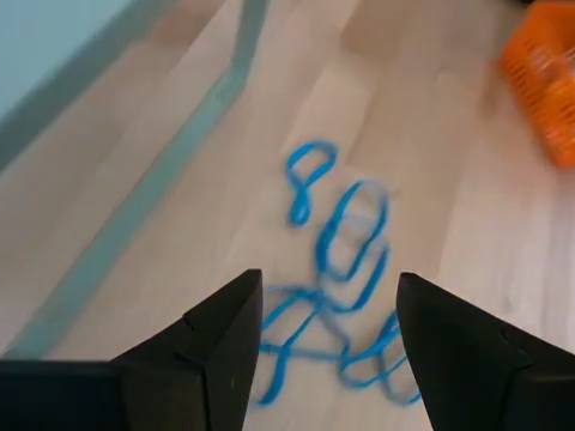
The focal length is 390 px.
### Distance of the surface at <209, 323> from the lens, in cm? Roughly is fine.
7

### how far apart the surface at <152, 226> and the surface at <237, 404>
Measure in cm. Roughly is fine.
18

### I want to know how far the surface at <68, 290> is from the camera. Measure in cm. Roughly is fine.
21

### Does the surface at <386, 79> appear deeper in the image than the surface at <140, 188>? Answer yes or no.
Yes

